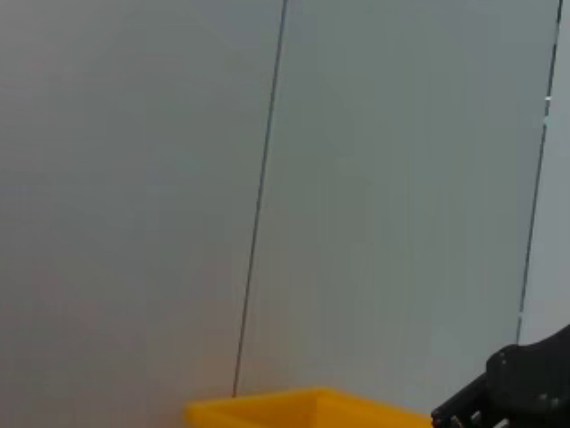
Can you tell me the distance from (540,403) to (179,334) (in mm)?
242

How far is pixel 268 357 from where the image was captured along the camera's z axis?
28.76 inches

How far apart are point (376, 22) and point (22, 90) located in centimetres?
32.3

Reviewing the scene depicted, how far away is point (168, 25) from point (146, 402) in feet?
0.722

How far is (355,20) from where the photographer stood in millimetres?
759

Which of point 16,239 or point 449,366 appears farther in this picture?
point 449,366

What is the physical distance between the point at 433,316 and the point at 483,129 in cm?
16.6

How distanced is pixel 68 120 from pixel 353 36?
10.49 inches

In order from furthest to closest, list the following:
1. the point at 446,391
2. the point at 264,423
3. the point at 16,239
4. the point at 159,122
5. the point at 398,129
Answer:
the point at 446,391
the point at 398,129
the point at 264,423
the point at 159,122
the point at 16,239

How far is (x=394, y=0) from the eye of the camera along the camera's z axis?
79.5 centimetres

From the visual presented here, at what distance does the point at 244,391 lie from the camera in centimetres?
71.6

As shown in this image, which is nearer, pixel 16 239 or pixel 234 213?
pixel 16 239

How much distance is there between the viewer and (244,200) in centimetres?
68.8

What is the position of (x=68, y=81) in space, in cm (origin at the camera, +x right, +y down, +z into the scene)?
(-11.2, -6.9, 55.8)

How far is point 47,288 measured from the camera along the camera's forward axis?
0.568 meters

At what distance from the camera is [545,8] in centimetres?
99.6

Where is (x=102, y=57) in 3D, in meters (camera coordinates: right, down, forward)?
(-0.098, -0.084, 0.575)

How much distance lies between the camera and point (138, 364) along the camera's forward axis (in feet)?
2.071

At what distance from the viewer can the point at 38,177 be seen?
55.2cm

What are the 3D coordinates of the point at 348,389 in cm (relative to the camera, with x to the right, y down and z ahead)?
(4.7, 13.0, 81.6)

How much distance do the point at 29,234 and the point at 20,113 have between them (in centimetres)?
6.3

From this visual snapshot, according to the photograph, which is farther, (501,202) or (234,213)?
(501,202)

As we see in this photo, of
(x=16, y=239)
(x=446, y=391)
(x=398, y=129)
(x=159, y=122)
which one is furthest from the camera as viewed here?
(x=446, y=391)
